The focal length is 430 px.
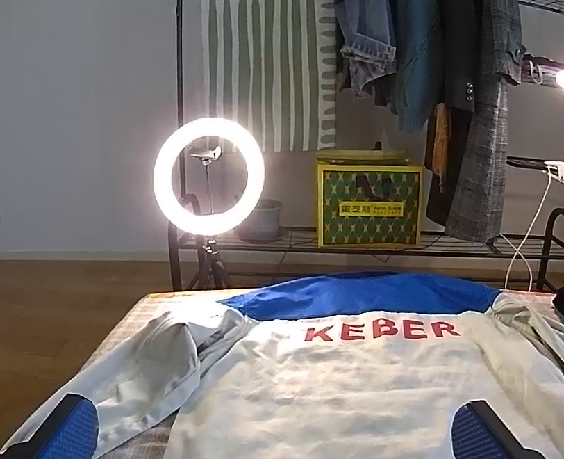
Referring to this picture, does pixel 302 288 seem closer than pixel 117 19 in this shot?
Yes

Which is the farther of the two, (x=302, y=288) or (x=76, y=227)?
(x=76, y=227)

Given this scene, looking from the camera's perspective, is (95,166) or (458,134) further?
(95,166)

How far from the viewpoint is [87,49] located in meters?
1.63

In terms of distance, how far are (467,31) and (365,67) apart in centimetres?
34.9

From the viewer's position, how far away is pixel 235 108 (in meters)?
1.38

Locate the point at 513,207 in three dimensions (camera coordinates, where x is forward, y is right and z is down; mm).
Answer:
(1736, 1035, -125)

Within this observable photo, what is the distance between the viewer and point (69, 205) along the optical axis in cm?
183.2

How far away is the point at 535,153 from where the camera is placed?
5.287 feet

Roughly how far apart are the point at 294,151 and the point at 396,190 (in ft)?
1.18

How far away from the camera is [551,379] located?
1.730ft

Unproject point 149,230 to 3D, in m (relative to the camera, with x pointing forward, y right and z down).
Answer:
(1.869, -0.590, -0.004)

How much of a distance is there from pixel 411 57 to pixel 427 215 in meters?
0.55

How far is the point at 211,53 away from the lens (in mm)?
1338

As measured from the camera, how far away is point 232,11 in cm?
129.4

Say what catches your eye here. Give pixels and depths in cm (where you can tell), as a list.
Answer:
- large beige jacket [338, 458]
- yellow box [370, 202]: 138.9 cm
- lit ring light [208, 176]

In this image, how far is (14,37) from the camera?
1618 millimetres

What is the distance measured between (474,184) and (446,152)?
0.16m
